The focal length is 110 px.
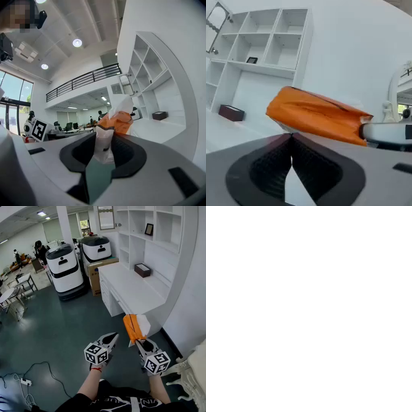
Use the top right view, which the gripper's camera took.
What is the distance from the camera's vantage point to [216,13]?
0.712 meters

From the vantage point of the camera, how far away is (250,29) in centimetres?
99.6

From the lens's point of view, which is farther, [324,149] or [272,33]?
[272,33]

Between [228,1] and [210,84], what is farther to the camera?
[228,1]

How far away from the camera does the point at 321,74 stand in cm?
101.4

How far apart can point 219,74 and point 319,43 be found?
1.180 metres

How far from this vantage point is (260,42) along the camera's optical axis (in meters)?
1.010

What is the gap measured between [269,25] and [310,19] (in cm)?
54.2

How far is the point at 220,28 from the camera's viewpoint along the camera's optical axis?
844 millimetres

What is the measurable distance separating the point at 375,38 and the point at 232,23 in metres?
1.645

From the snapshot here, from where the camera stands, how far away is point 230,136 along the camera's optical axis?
57.3 centimetres

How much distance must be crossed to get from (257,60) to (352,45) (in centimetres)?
99.1

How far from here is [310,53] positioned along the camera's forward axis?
103.8cm

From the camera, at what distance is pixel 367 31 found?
996 mm

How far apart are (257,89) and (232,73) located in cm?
31.4

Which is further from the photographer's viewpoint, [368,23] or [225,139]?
[368,23]

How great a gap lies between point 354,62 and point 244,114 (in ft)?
3.855

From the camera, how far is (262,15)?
3.058 ft

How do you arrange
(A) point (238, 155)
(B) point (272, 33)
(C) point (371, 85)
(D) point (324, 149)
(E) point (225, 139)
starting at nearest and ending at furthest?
(A) point (238, 155), (D) point (324, 149), (E) point (225, 139), (B) point (272, 33), (C) point (371, 85)

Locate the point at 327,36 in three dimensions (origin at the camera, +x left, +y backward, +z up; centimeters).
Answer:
(-20.8, -103.2, 65.6)

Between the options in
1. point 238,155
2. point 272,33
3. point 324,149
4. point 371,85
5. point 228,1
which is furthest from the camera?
point 228,1

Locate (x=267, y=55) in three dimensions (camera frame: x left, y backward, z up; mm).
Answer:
(334, -833, 383)

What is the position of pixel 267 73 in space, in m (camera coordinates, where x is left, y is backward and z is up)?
(0.383, -0.988, 0.273)
